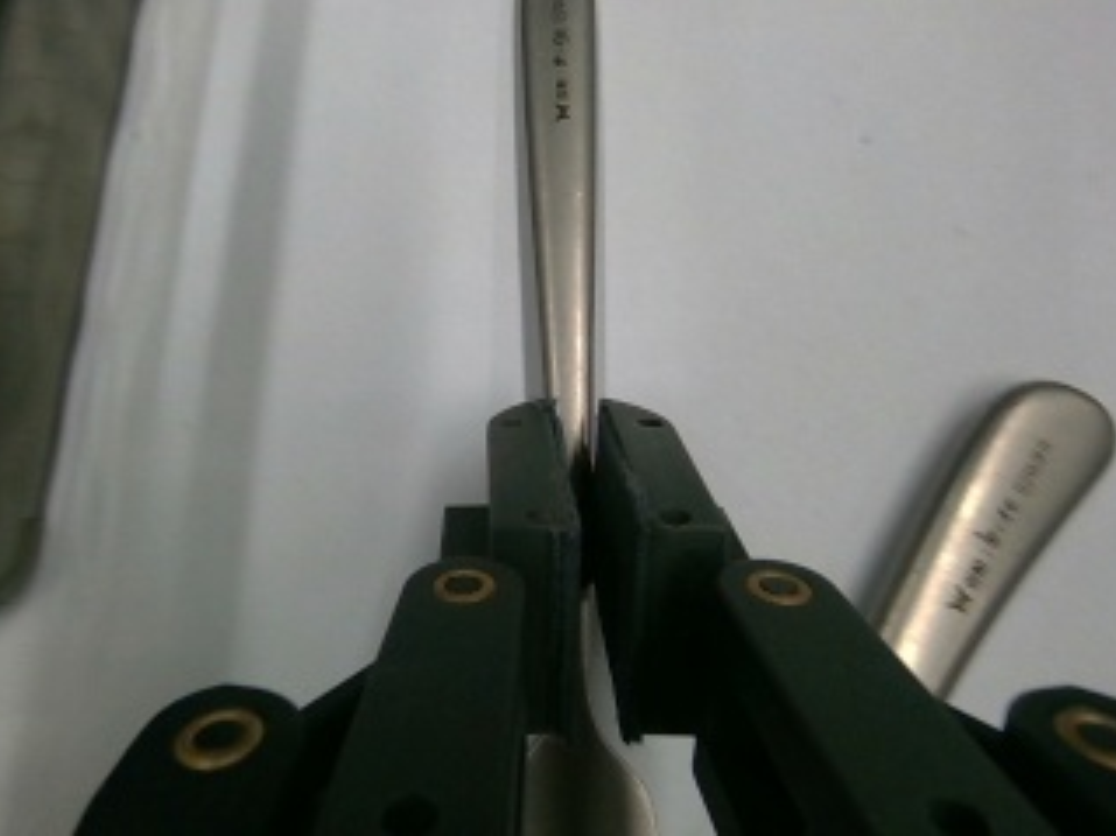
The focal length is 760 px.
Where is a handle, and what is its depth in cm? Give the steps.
Location: (1033, 459)
Opposite edges: (942, 495), (1031, 557)
Span in the image = sqrt((1031 - 942)**2 + (557 - 495)**2) = 108 px
Real span ~ 1.4 cm
Distance = focal length * real span / span in the image = 760 * 1.4 / 108 = 9.9 cm
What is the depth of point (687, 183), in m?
0.125
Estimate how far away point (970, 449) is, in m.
0.108
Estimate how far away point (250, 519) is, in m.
0.114
